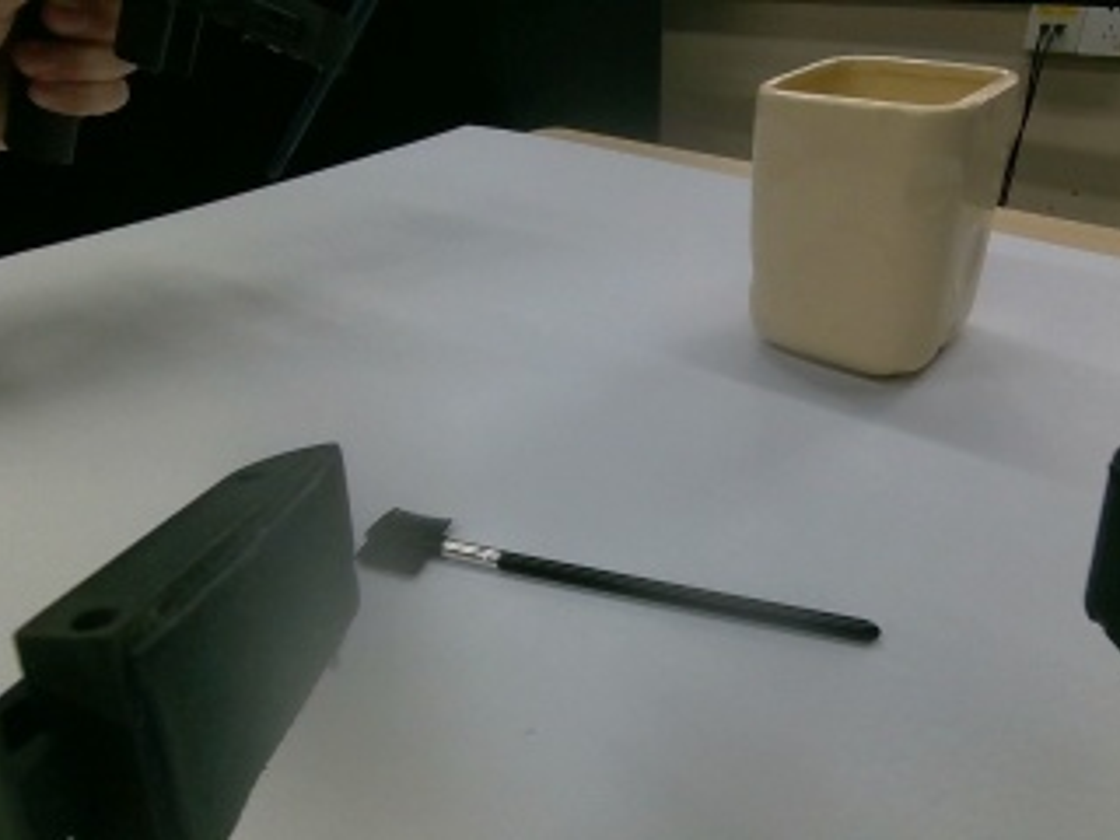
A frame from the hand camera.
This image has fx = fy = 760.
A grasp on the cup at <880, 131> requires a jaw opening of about 9.4 centimeters.
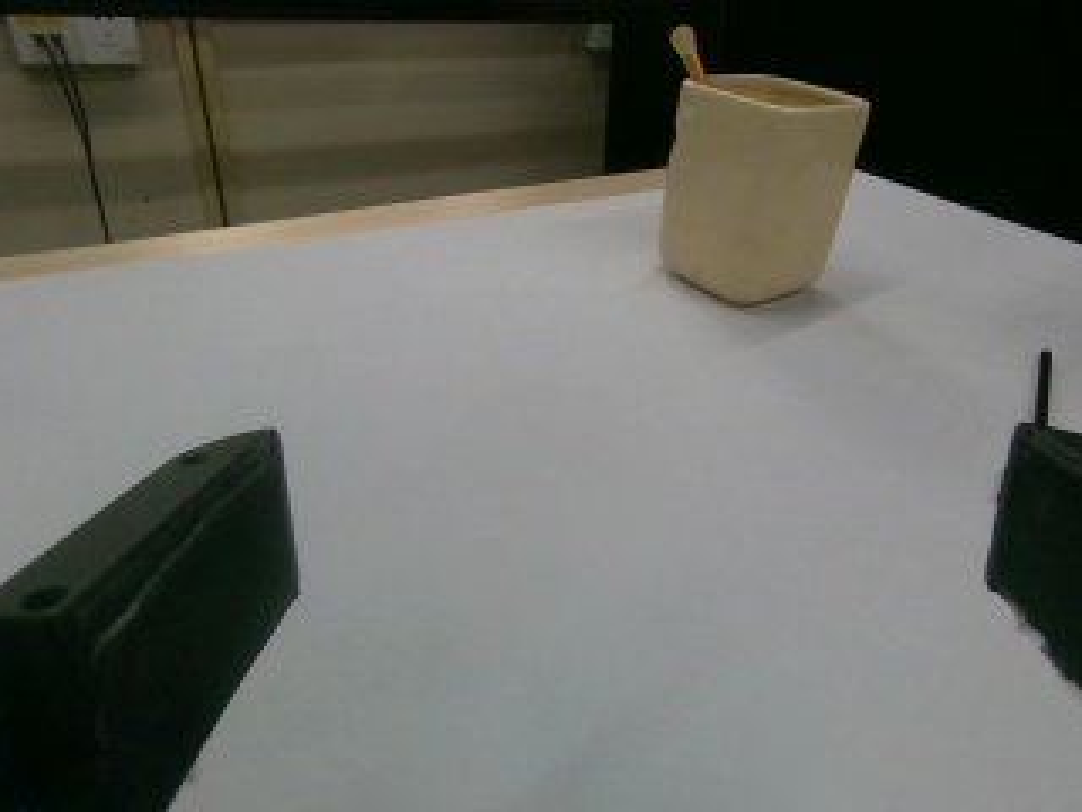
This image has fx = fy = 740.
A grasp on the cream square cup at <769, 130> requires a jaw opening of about 9.8 centimeters.
